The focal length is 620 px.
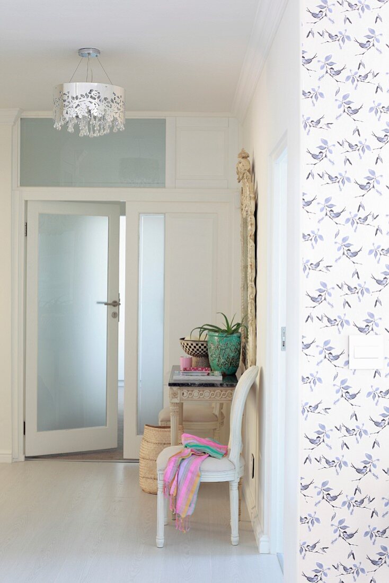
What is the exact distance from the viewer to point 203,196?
476 centimetres

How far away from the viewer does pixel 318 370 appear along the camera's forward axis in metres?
2.14

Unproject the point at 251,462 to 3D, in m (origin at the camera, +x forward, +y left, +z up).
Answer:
(3.66, -0.34, -1.01)

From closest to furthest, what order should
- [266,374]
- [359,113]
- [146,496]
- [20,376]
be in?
[359,113] < [266,374] < [146,496] < [20,376]

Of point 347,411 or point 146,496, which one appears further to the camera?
point 146,496

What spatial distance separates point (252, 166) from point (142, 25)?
3.79 feet

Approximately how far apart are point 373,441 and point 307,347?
1.31 ft

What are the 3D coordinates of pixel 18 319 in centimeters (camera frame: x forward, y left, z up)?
(478, 136, -21)

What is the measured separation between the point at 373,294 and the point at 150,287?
9.44ft

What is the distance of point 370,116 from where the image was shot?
214 centimetres

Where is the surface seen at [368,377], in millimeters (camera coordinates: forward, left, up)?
(2139, -598, -295)

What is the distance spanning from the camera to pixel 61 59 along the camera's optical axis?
11.6 feet

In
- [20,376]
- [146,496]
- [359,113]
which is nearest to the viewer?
[359,113]

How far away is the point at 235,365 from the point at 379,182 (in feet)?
6.64

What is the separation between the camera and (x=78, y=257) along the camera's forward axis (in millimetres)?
4945

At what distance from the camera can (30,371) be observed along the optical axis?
190 inches

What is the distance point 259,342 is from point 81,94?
5.29ft

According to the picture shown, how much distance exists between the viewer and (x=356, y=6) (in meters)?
2.15

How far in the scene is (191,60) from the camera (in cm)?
353

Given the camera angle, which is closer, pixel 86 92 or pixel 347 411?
pixel 347 411

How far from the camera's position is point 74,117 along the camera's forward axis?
3.33 meters

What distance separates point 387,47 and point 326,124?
0.34m

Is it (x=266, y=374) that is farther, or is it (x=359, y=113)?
(x=266, y=374)
